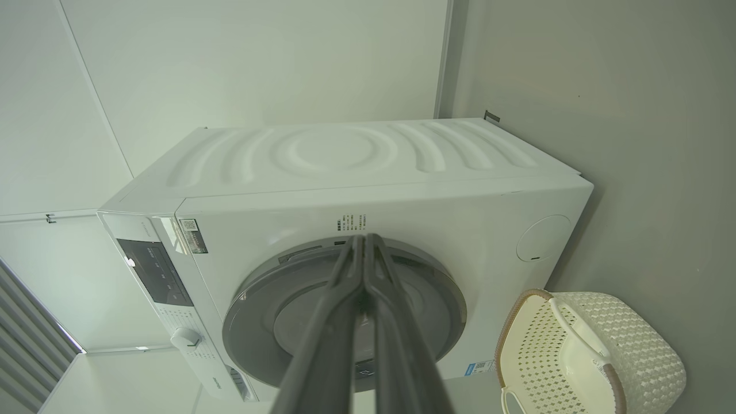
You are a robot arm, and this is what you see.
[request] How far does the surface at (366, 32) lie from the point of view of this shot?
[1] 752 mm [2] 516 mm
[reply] 1
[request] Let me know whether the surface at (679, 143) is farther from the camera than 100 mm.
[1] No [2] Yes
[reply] 2
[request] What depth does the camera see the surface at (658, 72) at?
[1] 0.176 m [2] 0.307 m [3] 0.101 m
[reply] 2
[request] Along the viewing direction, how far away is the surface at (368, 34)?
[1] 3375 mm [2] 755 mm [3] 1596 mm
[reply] 2
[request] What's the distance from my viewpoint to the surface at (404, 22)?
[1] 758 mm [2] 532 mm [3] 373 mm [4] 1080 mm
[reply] 1
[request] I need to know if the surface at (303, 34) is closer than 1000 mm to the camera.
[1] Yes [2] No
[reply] 1
